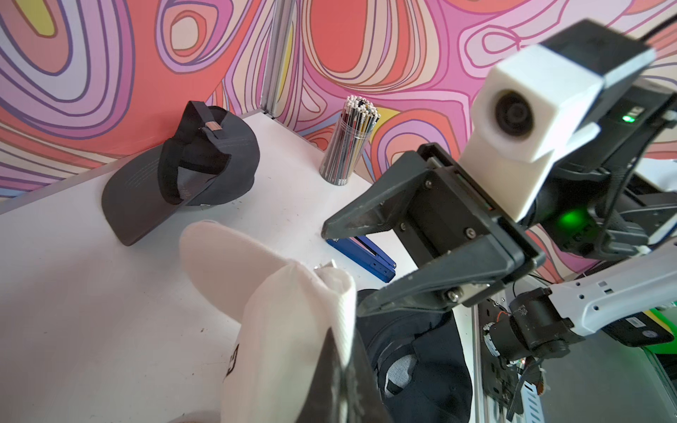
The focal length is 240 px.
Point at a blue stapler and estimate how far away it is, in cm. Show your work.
Position in the image: (360, 250)
Edge pixels: (357, 263), (371, 242)
Apparent span = sqrt((371 - 357)^2 + (263 - 242)^2) = 25 px
Real span: about 4.9 cm
Distance = focal length * real span / apparent span = 240 * 4.9 / 25 = 47.0 cm
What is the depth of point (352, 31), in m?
0.578
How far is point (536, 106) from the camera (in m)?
0.088
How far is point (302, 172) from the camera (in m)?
0.598
